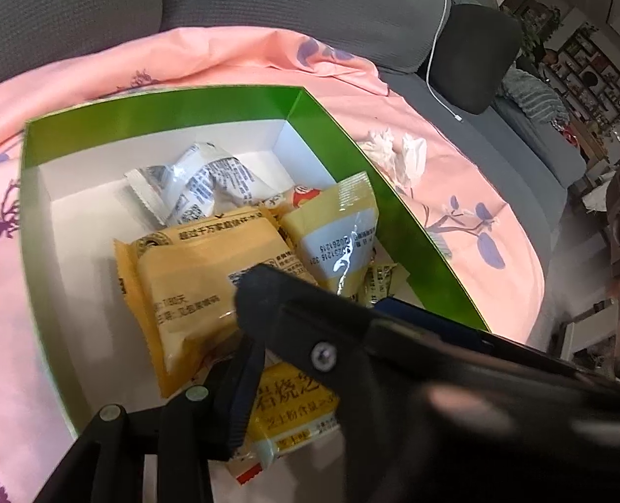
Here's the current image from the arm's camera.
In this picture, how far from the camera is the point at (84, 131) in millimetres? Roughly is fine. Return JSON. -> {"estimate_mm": 129}
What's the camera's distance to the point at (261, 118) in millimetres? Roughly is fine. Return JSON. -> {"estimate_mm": 219}
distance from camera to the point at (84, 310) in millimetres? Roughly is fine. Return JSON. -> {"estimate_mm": 132}
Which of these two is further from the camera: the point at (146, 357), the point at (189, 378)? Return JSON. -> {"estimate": "point at (146, 357)"}
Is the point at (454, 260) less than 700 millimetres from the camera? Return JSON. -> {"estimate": true}
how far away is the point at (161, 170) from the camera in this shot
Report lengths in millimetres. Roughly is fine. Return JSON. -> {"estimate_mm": 154}
